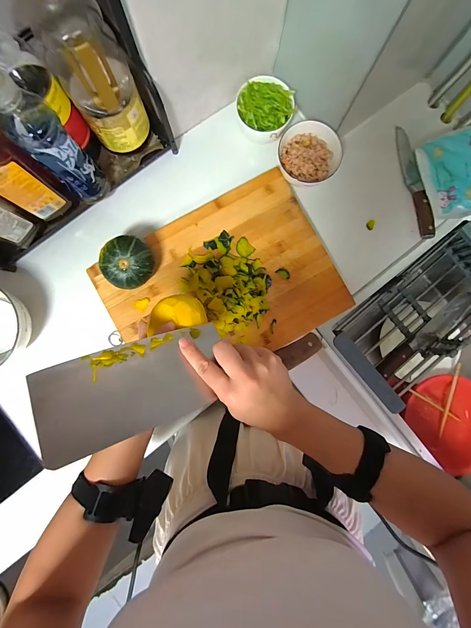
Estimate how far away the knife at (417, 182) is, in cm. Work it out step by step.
Opposite edges: (396, 126), (430, 238)
Actual span parallel to the image plane ≈ 22.7 cm
Apparent span = √((430 - 396)² + (238 - 126)²) = 117 px
Focal length ≈ 280 px
Distance from the camera = focal length × actual span / apparent span = 280 × 22.7 / 117 = 54.3 cm
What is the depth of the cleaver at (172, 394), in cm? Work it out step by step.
Opposite edges: (35, 427), (315, 334)
Actual span parallel to the image plane ≈ 32.2 cm
Apparent span = √((315 - 35)² + (427 - 334)²) = 295 px
Distance from the camera = focal length × actual span / apparent span = 280 × 32.2 / 295 = 30.6 cm
